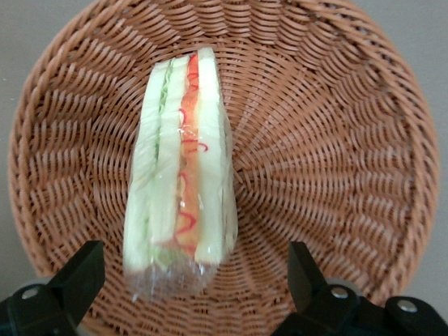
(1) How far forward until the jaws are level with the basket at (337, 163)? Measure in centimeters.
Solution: Estimated 8.6 centimeters.
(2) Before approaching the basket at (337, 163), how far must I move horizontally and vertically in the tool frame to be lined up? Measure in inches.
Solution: Shift 4.1 inches right and 1.0 inches up.
